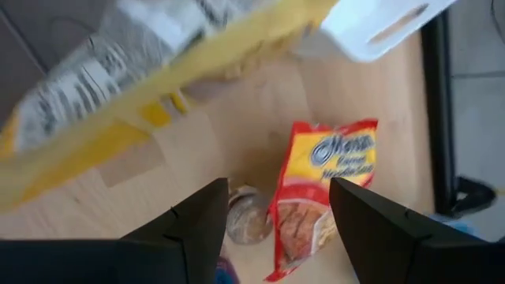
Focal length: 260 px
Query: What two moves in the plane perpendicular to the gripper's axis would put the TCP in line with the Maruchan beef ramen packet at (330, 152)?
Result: right by 52 millimeters, then down by 24 millimeters
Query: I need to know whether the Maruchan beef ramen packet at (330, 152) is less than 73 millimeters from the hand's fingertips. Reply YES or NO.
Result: NO
